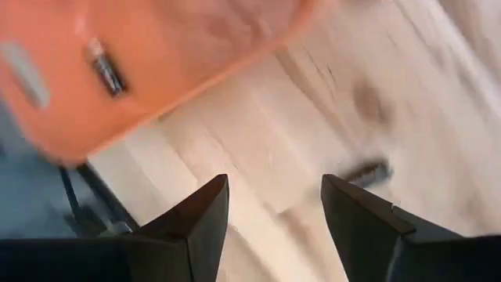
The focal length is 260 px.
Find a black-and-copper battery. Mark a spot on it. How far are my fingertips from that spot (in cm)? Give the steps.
Where the fingertips would meet: at (280, 184), depth ≈ 10.9 cm
Black-and-copper battery: at (103, 63), depth ≈ 21.8 cm
Ahead = object depth - fingertip depth = 21.8 - 10.9 = 10.9 cm
Right of the fingertips ≈ -14.2 cm
Down from the fingertips ≈ -8.5 cm
Total distance = √(ahead² + right² + down²) = √(10.9² + (-14.2)² + (-8.5)²) = 19.8 cm
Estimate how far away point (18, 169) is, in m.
0.27
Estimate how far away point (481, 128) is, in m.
0.17
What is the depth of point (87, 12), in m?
0.21
